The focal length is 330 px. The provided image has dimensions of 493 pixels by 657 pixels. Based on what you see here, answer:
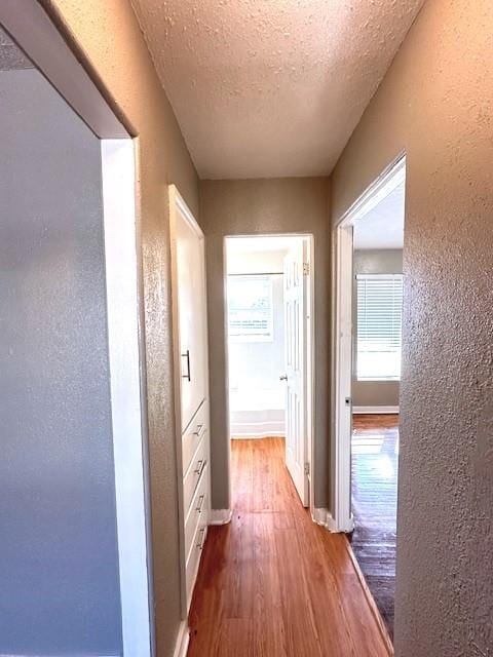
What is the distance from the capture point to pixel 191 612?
1.64 m

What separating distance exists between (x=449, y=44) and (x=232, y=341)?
363 centimetres

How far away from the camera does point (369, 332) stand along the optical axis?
475cm

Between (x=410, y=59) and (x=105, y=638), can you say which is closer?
(x=410, y=59)

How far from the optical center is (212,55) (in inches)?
45.0

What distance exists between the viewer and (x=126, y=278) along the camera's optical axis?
100 centimetres

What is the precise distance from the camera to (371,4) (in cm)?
96

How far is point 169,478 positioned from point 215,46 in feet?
5.12

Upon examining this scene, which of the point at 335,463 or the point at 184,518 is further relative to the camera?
the point at 335,463

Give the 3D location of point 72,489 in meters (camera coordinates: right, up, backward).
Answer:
(-0.69, -0.64, -1.33)

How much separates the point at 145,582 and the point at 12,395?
849mm

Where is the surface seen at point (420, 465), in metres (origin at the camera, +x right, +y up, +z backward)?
(0.52, -0.41, -1.00)

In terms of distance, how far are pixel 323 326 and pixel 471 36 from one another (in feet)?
5.32

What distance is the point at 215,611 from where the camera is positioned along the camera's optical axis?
1.65 metres

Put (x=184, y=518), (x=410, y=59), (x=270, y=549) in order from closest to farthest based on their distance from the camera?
(x=410, y=59) < (x=184, y=518) < (x=270, y=549)

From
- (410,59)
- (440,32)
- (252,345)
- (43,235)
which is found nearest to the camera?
(440,32)

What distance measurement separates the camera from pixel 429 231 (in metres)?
0.95

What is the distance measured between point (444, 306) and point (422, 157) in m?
0.45

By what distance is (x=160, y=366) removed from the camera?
1238mm

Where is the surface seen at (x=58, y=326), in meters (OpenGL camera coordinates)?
(-0.73, 0.01, -1.29)

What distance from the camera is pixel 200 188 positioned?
2.20m

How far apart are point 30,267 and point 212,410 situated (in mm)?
1436
